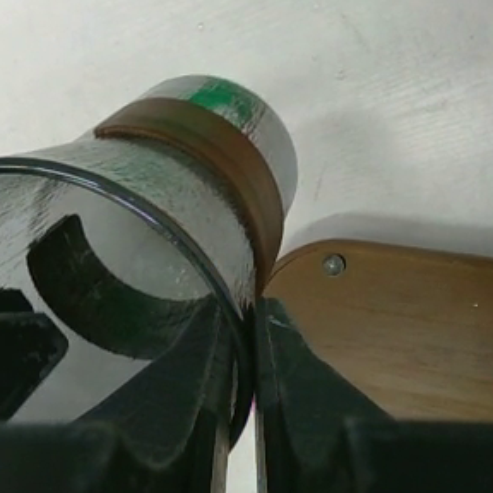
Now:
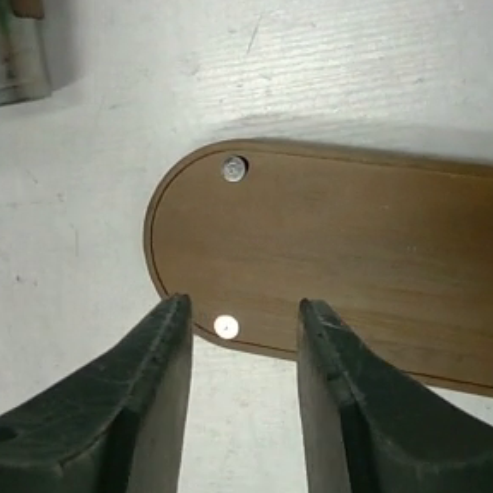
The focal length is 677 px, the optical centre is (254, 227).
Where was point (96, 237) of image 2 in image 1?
hidden
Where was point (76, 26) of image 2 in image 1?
hidden
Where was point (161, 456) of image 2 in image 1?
on the gripper
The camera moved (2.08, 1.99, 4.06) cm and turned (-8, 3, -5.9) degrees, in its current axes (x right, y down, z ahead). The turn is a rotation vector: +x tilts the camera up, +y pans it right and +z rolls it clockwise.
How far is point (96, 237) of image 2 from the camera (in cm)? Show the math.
Match in image 1: hidden, so can't triangulate
Depth ~ 36.4 cm
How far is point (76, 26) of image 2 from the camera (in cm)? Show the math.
Match in image 1: hidden, so can't triangulate
Depth ~ 34.4 cm
